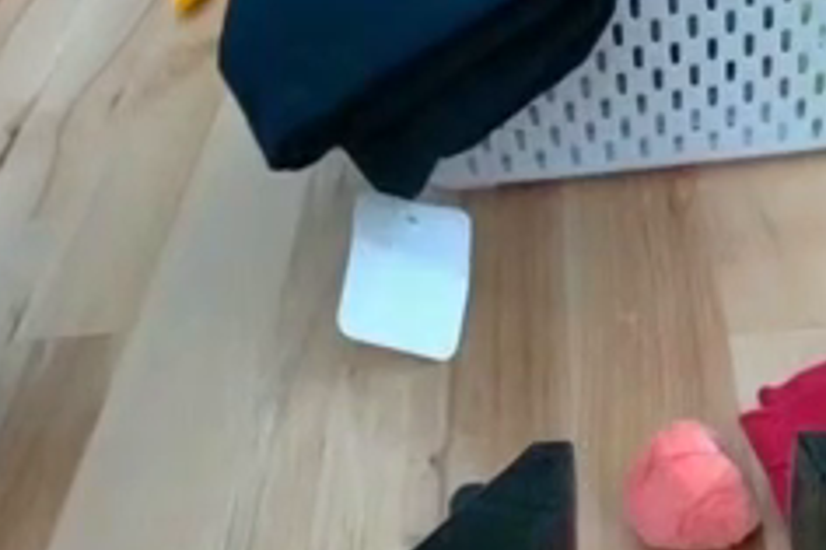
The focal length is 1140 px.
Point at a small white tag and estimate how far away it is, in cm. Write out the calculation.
Location: (407, 275)
Endpoints: (349, 267), (466, 285)
Size in the image = sqrt((466 - 349)^2 + (285 - 267)^2) = 118 px
Actual size: about 3.4 cm
Depth = focal length * actual size / size in the image = 1140 * 3.4 / 118 = 32.8 cm
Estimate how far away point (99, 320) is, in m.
0.348
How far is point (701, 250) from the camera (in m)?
0.346
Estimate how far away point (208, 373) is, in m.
0.326
